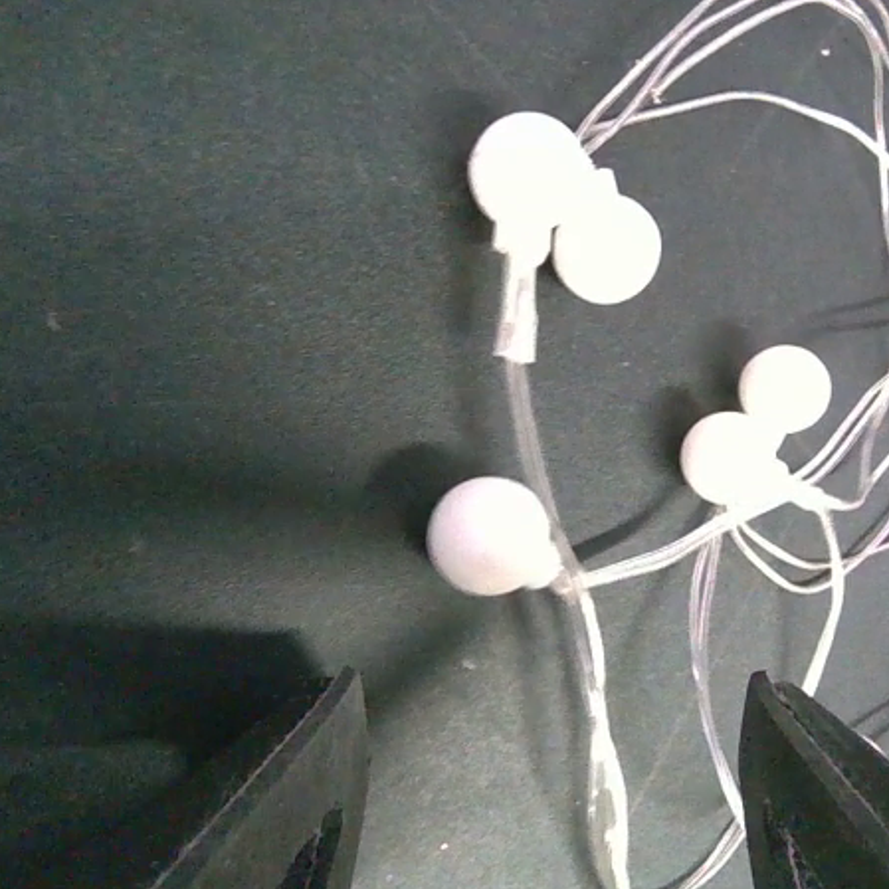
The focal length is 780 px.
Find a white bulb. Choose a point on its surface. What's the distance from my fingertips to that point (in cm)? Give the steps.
Where the fingertips would meet: at (556, 722), depth ~ 9.6 cm
White bulb: at (490, 537), depth ~ 10.0 cm
Ahead = object depth - fingertip depth = 10.0 - 9.6 = 0.4 cm
Right of the fingertips ~ -0.9 cm
Down from the fingertips ~ -2.2 cm
Straight-line distance = sqrt(ahead**2 + right**2 + down**2) = sqrt(0.4**2 + (-0.9)**2 + (-2.2)**2) = 2.4 cm
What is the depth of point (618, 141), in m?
0.125
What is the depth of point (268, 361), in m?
0.092
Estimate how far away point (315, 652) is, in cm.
9.6
